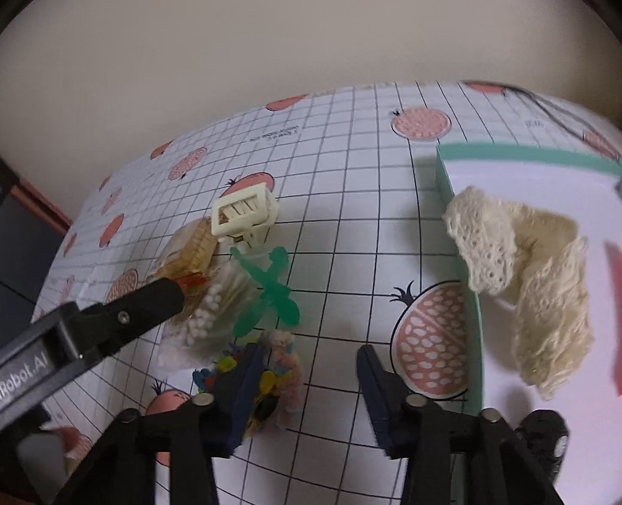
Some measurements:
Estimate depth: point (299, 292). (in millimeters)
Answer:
172 mm
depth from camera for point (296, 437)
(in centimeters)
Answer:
12.1 cm
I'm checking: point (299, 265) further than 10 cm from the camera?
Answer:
yes
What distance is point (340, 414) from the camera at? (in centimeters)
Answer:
12.2 cm
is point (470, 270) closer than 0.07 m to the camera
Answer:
no
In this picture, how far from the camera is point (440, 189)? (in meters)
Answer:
0.177 m
